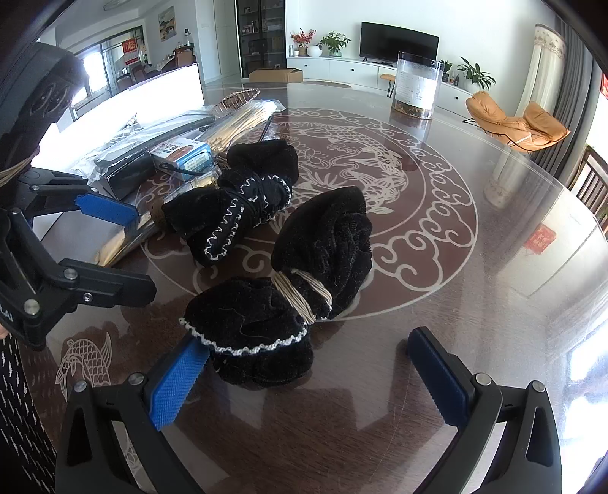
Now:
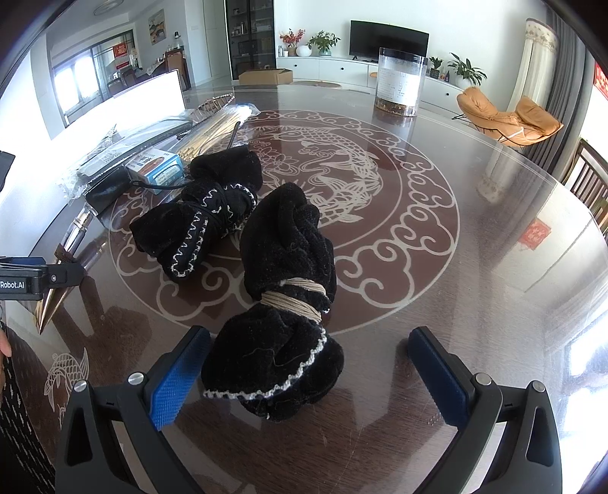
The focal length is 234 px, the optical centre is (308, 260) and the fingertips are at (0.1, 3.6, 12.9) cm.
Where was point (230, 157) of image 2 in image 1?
[269, 149]
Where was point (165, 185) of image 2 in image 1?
[194, 172]
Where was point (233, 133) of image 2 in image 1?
[264, 127]
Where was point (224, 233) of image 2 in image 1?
[257, 222]
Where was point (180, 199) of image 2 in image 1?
[215, 185]
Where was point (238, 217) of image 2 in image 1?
[273, 208]
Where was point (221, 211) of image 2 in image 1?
[257, 200]
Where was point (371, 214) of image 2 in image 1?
[400, 208]
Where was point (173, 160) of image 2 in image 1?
[202, 149]
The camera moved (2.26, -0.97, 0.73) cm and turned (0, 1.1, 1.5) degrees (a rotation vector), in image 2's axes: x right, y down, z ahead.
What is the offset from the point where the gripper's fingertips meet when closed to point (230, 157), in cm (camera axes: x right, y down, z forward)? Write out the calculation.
In image 1: (269, 149)
Lens distortion: too large to triangulate
Depth by eye ≈ 14.7 cm
Right of the camera ≈ -5.4 cm
Down from the camera ≈ -7.2 cm
From the fingertips = (right, down, depth) − fingertips = (-5.4, -7.2, 14.7) − (0.1, 3.6, 12.9) = (-5.5, -10.8, 1.8) cm
Between the fingers? no
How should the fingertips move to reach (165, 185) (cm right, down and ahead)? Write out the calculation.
In image 1: (194, 172)
Lens distortion: too large to triangulate
Depth by eye ≈ 18.8 cm
Right of the camera ≈ -13.9 cm
Down from the camera ≈ -7.3 cm
From the fingertips = (right, down, depth) − fingertips = (-13.9, -7.3, 18.8) − (0.1, 3.6, 12.9) = (-14.0, -10.9, 5.9) cm
Between the fingers? no
